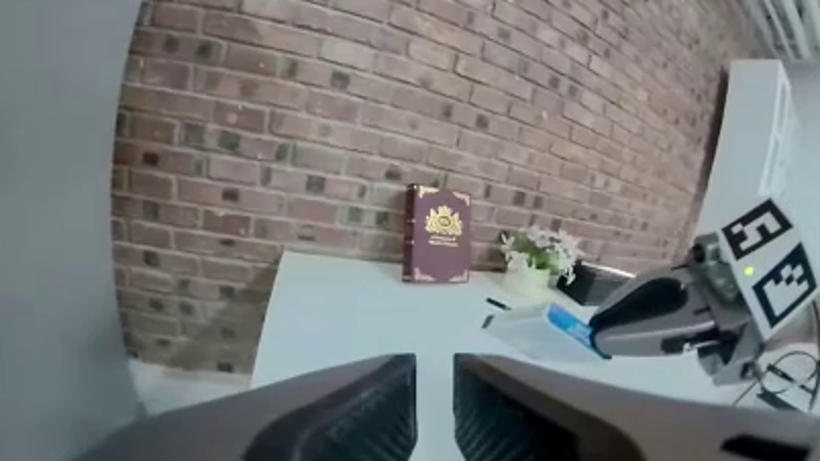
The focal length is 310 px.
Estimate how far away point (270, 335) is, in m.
0.390
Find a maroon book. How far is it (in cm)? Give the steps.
Position in the image: (437, 217)
Opposite edges: (437, 188), (437, 282)
Size in pixels = 282 − 188 = 94 px
True size ≈ 21.4 cm
Distance = focal length × true size ÷ size in pixels = 310 × 21.4 ÷ 94 = 70.6 cm
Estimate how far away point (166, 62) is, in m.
0.485
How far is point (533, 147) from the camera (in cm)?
83.6
